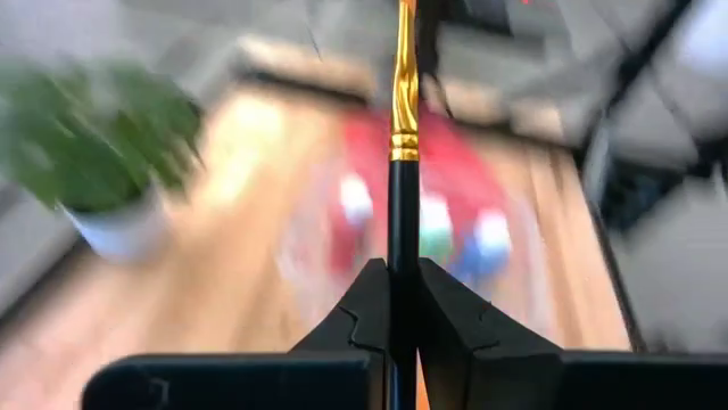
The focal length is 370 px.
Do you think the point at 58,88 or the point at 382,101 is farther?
the point at 382,101

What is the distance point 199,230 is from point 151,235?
0.081 metres

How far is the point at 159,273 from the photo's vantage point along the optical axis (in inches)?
18.34

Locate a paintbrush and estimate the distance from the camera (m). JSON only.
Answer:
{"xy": [400, 171], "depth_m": 0.097}

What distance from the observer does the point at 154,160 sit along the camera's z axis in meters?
0.362

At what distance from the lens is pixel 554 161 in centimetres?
75.5

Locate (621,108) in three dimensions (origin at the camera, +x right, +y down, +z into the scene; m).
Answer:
(0.467, -0.184, 0.670)

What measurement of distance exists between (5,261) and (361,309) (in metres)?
0.587

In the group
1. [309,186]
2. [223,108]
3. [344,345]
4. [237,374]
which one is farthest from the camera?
[223,108]

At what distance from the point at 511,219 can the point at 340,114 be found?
393 millimetres

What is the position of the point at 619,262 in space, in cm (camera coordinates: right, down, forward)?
(40.8, 8.7, 59.0)

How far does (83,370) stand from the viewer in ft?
1.249

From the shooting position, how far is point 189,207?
1.783 feet

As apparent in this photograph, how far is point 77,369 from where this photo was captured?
1.246 feet

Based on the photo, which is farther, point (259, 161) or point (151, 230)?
point (259, 161)

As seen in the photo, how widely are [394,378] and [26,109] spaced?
40.5 centimetres

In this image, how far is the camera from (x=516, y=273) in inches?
21.36

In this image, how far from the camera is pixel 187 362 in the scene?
0.113ft
